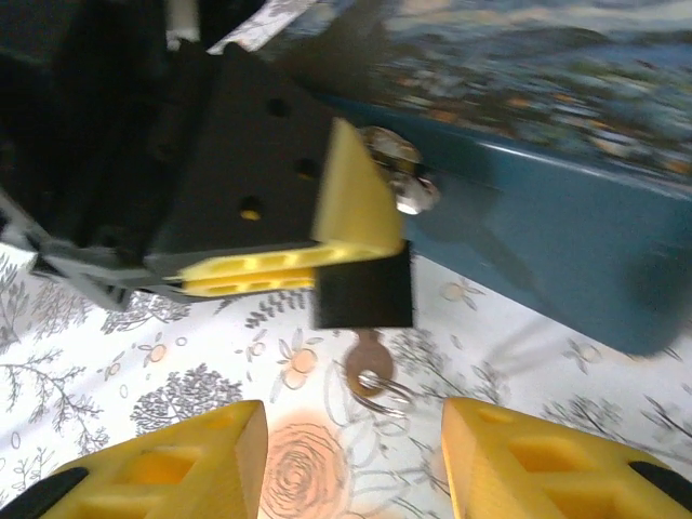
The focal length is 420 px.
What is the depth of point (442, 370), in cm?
15.3
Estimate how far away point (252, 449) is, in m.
0.082
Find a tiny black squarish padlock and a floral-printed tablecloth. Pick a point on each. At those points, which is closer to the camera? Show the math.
Tiny black squarish padlock: at (363, 290), depth: about 12.4 cm
Floral-printed tablecloth: at (119, 357), depth: about 21.3 cm
Depths: 12.4 < 21.3
Answer: tiny black squarish padlock
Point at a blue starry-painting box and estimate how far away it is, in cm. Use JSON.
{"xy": [541, 233], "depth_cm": 11.4}
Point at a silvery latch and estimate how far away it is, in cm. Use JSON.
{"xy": [402, 184], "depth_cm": 13.0}
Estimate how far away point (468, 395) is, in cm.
14.5
